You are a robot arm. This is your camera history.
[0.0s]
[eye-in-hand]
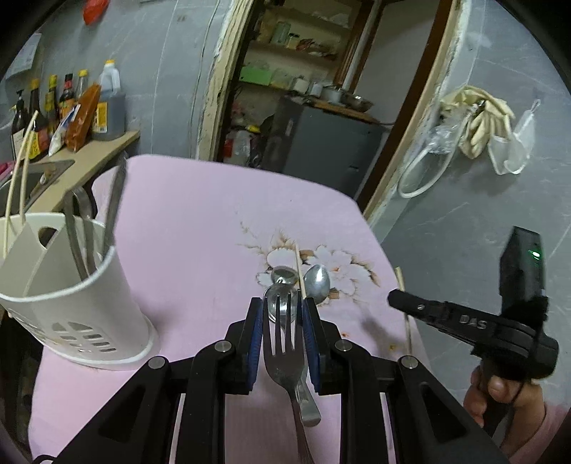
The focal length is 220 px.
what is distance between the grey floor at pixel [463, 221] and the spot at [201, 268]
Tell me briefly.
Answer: Estimated: 78.4 cm.
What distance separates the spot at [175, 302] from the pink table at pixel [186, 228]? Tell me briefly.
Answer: 11.5 cm or so.
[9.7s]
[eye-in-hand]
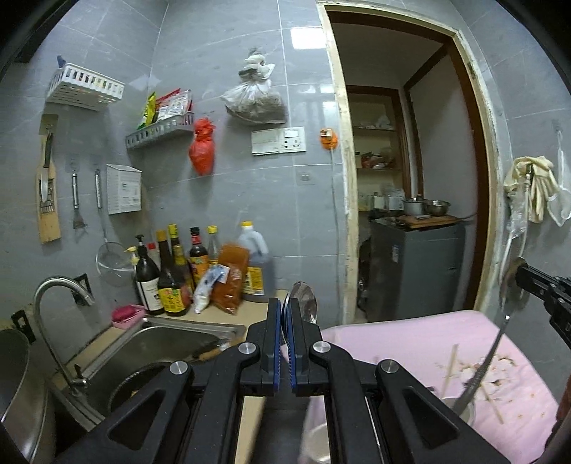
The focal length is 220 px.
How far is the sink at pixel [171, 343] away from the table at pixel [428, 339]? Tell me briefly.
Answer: 66.9 cm or so.
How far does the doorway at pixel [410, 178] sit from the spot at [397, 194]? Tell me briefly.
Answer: Close to 20.5 cm.
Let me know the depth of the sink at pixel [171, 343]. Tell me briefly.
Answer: Maybe 52.7 cm.
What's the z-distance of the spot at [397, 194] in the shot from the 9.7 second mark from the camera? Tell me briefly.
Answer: Roughly 175.7 cm from the viewpoint.
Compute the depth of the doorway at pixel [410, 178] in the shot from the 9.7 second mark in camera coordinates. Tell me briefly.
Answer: Looks like 168.5 cm.
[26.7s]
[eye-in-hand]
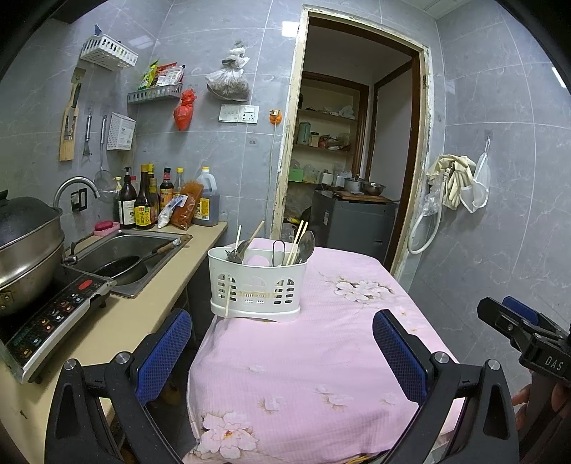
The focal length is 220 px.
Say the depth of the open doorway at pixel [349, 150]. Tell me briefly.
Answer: Approximately 209.4 cm.
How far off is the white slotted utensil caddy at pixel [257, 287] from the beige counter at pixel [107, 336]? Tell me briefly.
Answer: About 30.2 cm apart.
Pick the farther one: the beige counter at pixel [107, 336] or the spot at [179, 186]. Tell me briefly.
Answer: The spot at [179, 186] is the more distant one.
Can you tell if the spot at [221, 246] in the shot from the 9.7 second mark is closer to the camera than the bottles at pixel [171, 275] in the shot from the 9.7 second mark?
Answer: Nope
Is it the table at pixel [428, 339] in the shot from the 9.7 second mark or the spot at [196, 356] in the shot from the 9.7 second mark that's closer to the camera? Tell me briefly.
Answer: I'd say the table at pixel [428, 339] in the shot from the 9.7 second mark.
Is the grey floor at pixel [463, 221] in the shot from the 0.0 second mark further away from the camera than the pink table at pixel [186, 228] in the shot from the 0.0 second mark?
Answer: Yep
